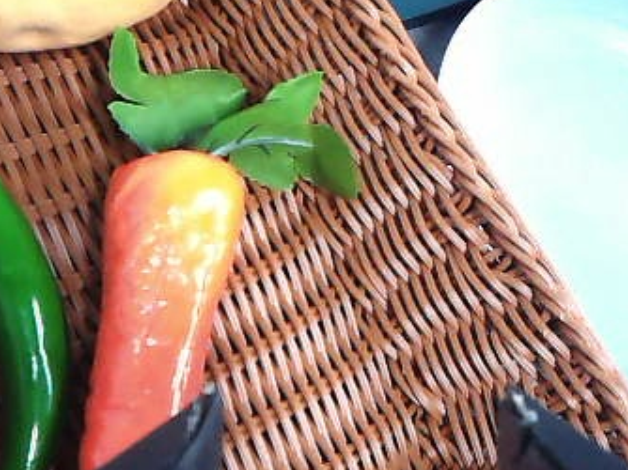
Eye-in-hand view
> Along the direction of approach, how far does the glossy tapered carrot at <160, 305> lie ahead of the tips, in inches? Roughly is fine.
4 in
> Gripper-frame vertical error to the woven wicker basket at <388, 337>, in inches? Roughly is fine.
2 in down
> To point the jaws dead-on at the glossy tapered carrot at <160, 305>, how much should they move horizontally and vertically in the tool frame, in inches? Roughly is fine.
2 in to the left / 1 in down
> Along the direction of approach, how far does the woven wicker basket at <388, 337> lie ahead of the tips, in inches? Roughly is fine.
6 in
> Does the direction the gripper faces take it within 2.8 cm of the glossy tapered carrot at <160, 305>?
no
